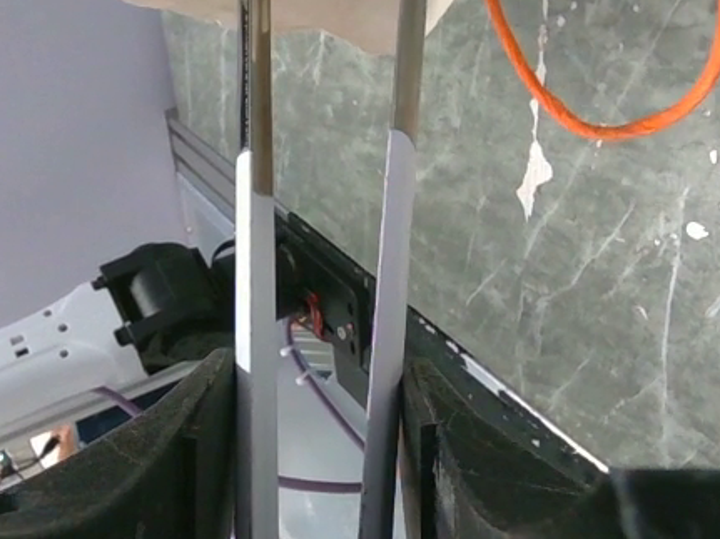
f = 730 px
(1) how much further is the point at <20, 257> than the point at <446, 354> from the cam
Options: 32 cm | 17 cm | 9 cm | 59 cm
Solution: 32 cm
(2) How far back from the lens is the point at <343, 324>?
Options: 13 cm | 53 cm | 26 cm | 6 cm
Solution: 53 cm
(3) Tell me how far into the scene the point at <206, 244> sits, measured from the camera.
Options: 80 cm | 555 cm | 153 cm | 291 cm
Solution: 80 cm
(4) Give me the range from the camera to the point at <199, 473>.
Options: 16 cm | 6 cm | 4 cm | 10 cm
Solution: 10 cm
(5) Tell me whether the point at <319, 399> is closer to the camera than the point at <555, 214>.
Options: Yes | No
Solution: No
